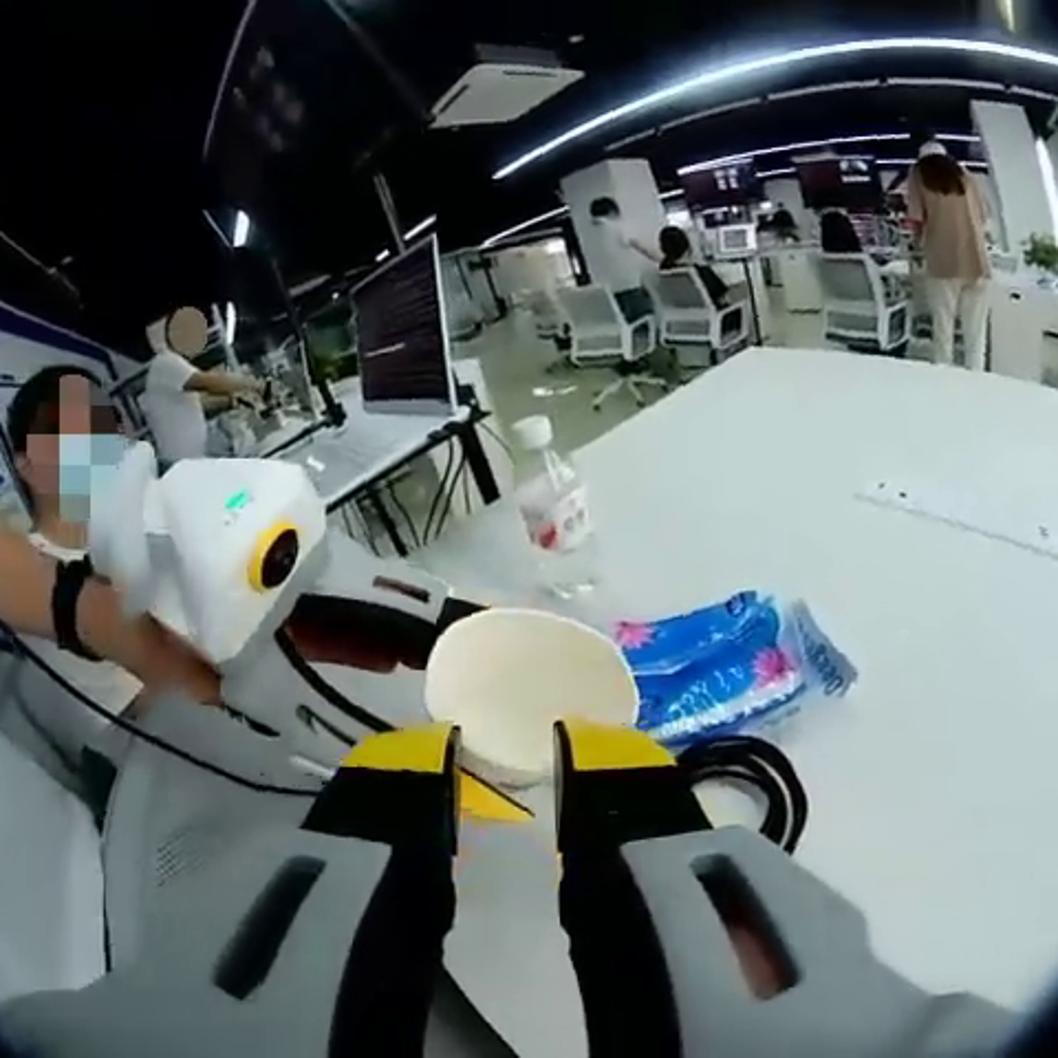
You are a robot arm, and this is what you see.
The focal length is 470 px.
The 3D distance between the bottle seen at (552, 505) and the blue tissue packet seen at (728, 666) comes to 19 centimetres.
